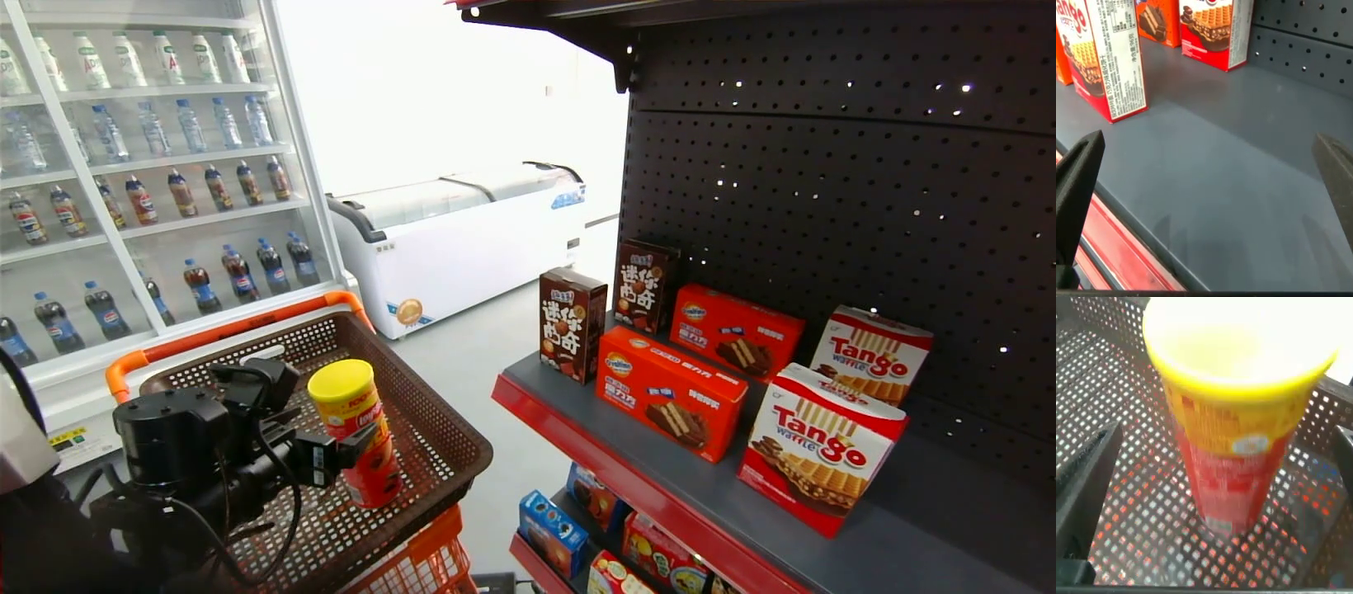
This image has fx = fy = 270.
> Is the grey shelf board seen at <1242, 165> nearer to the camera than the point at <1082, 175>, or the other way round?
The point at <1082, 175>
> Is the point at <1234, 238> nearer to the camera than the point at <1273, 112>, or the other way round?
The point at <1234, 238>
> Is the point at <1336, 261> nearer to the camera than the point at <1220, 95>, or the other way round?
The point at <1336, 261>
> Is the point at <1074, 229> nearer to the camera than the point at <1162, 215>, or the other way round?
The point at <1074, 229>
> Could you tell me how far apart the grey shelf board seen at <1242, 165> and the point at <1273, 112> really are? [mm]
103mm
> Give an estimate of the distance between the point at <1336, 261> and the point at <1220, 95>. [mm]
236mm
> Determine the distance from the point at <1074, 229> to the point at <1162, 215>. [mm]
136mm
